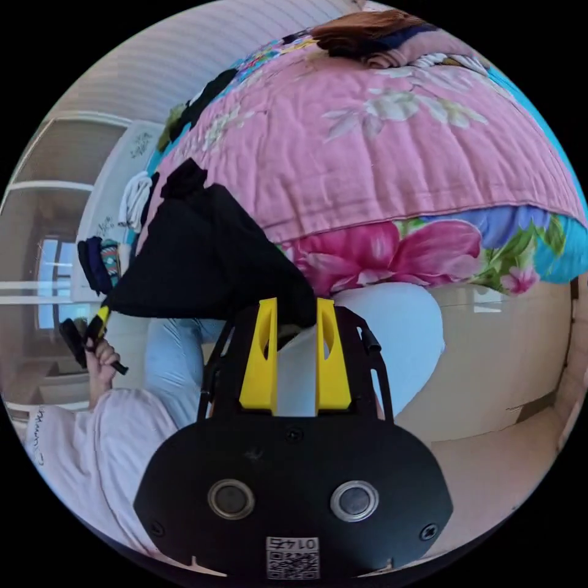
camera-to-point at column 298, row 214 distance ... 7.8 inches
Distance (the point at column 408, row 299, the point at column 317, row 198) ... 6.3 inches
camera depth of the point at column 317, row 198 ... 7.1 inches
direct distance the point at column 358, row 428–the point at column 271, row 186 ... 10.3 inches
